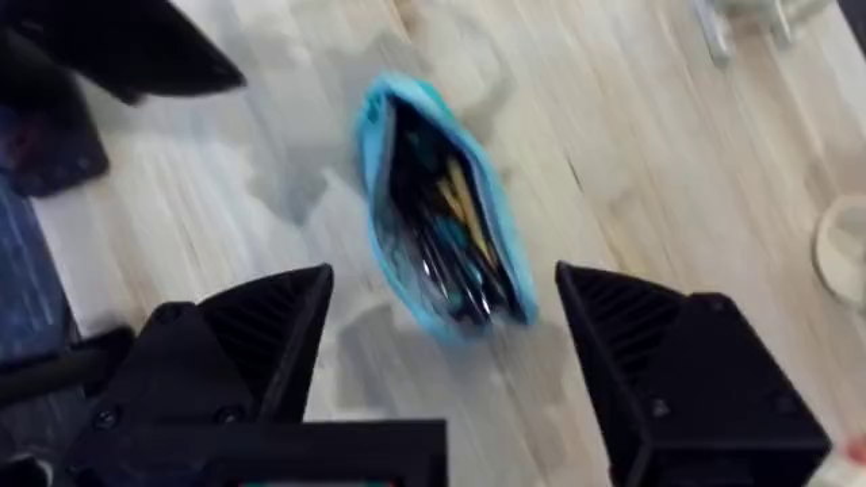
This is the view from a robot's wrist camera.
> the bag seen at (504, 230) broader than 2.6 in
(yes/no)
Yes.
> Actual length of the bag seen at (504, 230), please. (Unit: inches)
Looks like 8.3 in.
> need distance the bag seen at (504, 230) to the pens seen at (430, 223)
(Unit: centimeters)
Estimated: 6.5 cm.
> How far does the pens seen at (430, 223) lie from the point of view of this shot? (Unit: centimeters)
I'd estimate 40.2 cm.
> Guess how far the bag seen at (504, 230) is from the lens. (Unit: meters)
I'd say 0.367 m.
